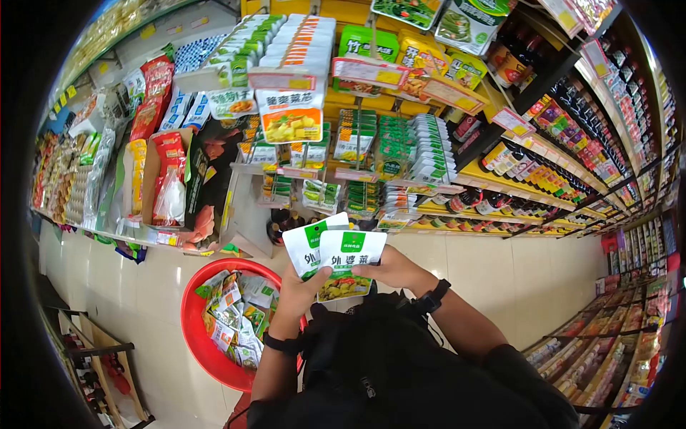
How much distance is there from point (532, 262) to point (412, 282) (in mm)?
2282

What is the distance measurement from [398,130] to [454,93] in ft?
1.214

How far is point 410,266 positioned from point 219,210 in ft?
1.659

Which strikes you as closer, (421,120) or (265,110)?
(265,110)

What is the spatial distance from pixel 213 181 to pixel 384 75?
0.557 meters

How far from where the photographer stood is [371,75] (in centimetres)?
24.4

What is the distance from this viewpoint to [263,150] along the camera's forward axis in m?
0.536

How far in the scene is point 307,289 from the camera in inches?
13.69

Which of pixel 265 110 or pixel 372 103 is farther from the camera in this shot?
pixel 372 103

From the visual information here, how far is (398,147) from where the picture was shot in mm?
595

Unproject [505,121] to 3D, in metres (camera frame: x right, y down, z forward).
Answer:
(0.248, -0.163, 0.290)

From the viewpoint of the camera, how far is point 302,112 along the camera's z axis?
353 mm

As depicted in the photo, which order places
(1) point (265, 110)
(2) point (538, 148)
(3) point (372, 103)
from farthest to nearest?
1. (3) point (372, 103)
2. (2) point (538, 148)
3. (1) point (265, 110)

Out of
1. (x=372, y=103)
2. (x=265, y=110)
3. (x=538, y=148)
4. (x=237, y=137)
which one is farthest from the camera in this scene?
(x=372, y=103)

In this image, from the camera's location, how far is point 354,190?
31.83 inches

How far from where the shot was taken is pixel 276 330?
330 mm

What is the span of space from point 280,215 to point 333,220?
975 mm

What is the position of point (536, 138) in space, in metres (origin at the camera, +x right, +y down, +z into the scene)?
(0.533, -0.235, 0.475)

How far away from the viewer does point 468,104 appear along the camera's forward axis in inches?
10.79

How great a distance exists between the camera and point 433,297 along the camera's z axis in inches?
14.15

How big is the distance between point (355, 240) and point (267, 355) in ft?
0.893

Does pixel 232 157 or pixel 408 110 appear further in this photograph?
pixel 408 110

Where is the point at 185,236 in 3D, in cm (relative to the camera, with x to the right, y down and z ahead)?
(-48.2, 5.5, 46.0)
